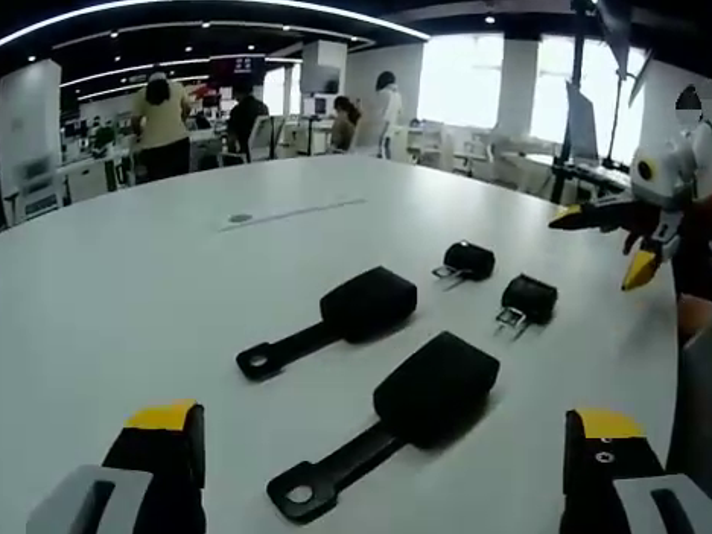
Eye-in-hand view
1. Which object, the spot at pixel x=113, y=232 or the spot at pixel x=542, y=25, has more distance to the camera?
the spot at pixel x=542, y=25
2. What's the distance from my viewpoint to the spot at pixel x=236, y=5? Measure in centimeters.
323.9 cm
3. Say the depth of the spot at pixel x=280, y=445. Measure in centimeters.
17.3 cm
4. depth from camera for the spot at pixel x=492, y=197
Measure in centimeters.
71.3 cm
5. Depth estimate for the spot at pixel x=411, y=204, please. Measure in centimeters.
62.0 cm
6. Quick check: how far is the spot at pixel x=542, y=25 from the spot at pixel x=236, y=5? Measure in centimeters.
434.3 cm
